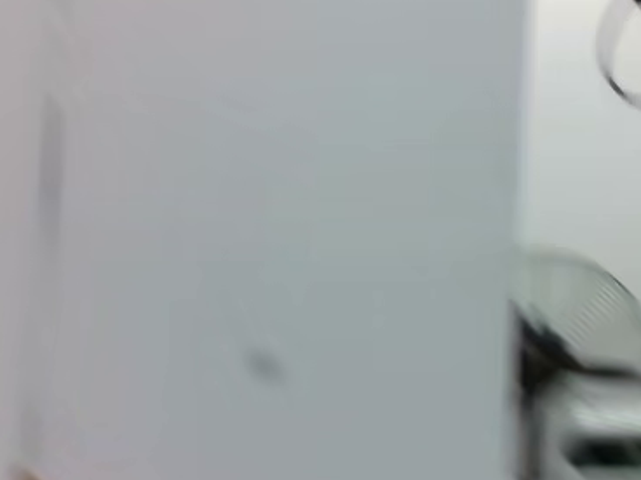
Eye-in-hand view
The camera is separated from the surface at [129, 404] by 91 centimeters.
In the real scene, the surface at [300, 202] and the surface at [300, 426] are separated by 19 centimeters, point to point.
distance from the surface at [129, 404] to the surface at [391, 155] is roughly 31 centimeters
